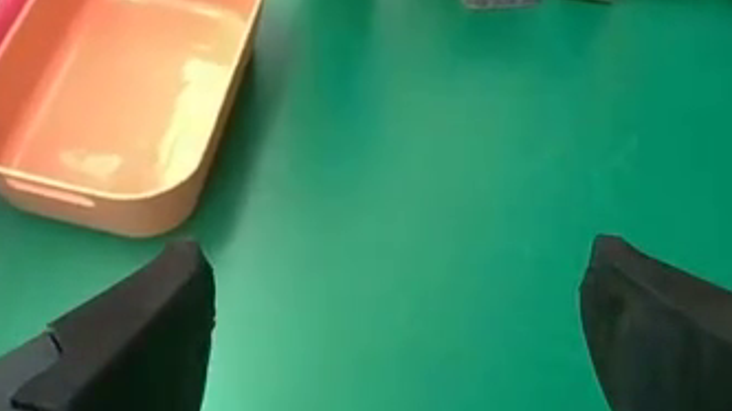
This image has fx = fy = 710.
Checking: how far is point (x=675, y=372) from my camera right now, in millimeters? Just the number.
84
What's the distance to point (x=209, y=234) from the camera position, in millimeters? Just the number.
417
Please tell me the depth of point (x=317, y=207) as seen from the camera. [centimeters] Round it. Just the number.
43
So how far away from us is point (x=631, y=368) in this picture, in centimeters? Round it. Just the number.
9
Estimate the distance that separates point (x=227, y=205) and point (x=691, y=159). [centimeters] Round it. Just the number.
31
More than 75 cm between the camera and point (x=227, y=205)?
no
